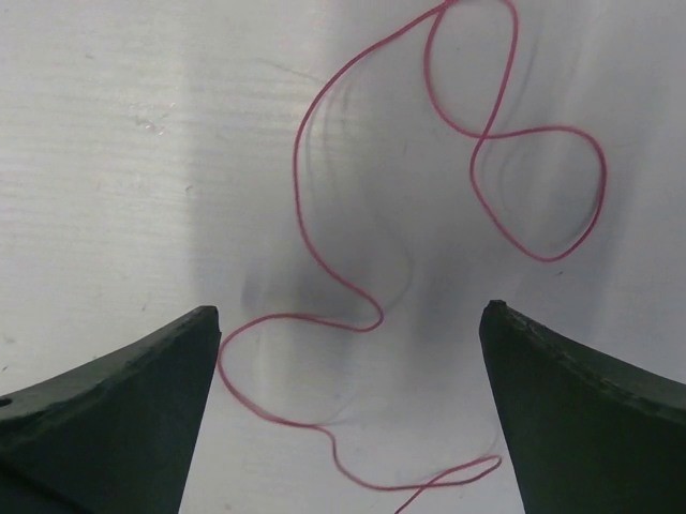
Relative to the spot at pixel (507,342), the spot at pixel (317,469) is further back by 6.7 cm.
In the depth comparison of the spot at pixel (657,384) and the spot at pixel (49,374), the closer one is the spot at pixel (657,384).
Of the spot at pixel (322,410) and the spot at pixel (83,481), the one nearer the lens is the spot at pixel (83,481).
The camera is separated from the spot at pixel (11,225) by 16.0 cm.
From the spot at pixel (507,342) to the spot at pixel (49,374) it is 17.2 cm.
